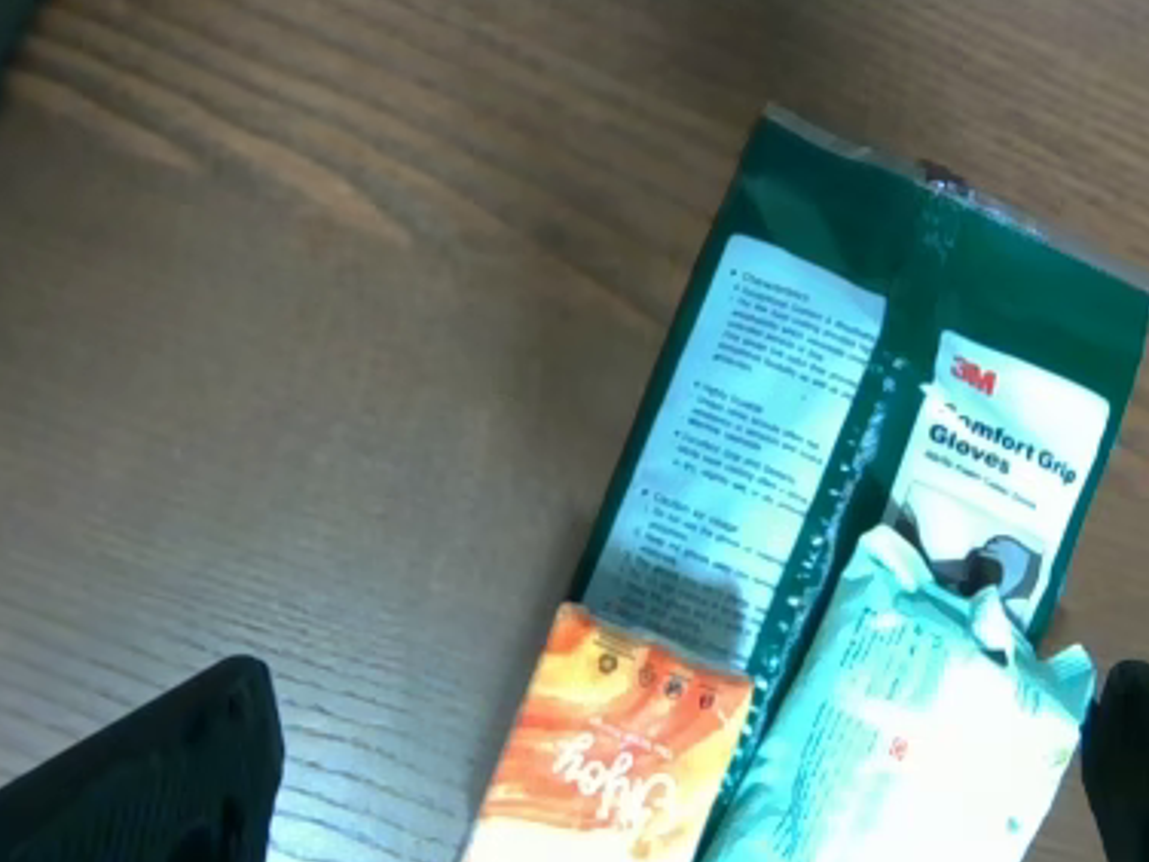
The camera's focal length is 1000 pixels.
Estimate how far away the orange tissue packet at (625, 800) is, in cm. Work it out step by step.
Real size ≈ 4.9 cm
Endpoints: (503, 754), (700, 829)
Size in the image = √((700 - 503)² + (829 - 754)²) = 211 px
Depth = focal length × real size / size in the image = 1000 × 4.9 / 211 = 23.2 cm
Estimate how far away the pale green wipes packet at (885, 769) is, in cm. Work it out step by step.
Real size ≈ 7.2 cm
Endpoints: (776, 715), (1028, 840)
Size in the image = √((1028 - 776)² + (840 - 715)²) = 281 px
Depth = focal length × real size / size in the image = 1000 × 7.2 / 281 = 25.6 cm
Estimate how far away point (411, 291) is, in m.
0.279
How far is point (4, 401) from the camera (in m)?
0.257
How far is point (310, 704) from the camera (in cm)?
26.0
